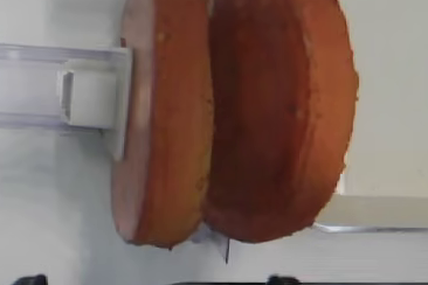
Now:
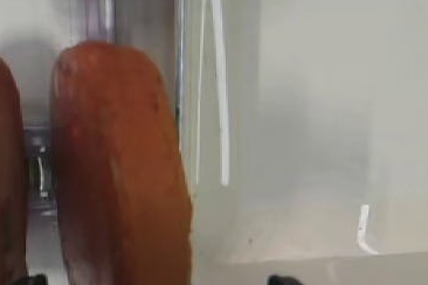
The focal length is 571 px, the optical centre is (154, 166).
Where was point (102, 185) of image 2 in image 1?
[288, 59]
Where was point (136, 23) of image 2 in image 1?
out of view
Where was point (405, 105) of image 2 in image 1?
out of view
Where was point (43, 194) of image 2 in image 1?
hidden
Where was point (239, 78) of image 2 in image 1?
hidden
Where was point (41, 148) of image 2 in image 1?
hidden
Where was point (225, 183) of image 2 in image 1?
hidden
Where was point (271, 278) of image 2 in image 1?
on the gripper
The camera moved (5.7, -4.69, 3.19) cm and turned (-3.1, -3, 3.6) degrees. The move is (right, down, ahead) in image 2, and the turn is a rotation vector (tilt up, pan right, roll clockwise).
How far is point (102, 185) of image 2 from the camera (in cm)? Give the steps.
Same point in image 1: (288, 59)
Lens distortion: small
Without the rotation = (288, 59) rotated by (3.1, 3, -3.6) degrees = (314, 16)
Disparity in x = 314 − 102 = 212 px
Pixels from centre = 314 − 154 = 160 px
Depth = (focal length × move right − pixels from centre × move ahead) ÷ disparity = (571 × 5.7 − 160 × 3.19) ÷ 212 = (3254.7 − 510.4) ÷ 212 = 2744.3 ÷ 212 = 12.9 cm
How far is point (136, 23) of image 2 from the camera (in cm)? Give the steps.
Same point in image 1: out of view, so can't triangulate
Depth by eye ≈ 20.6 cm
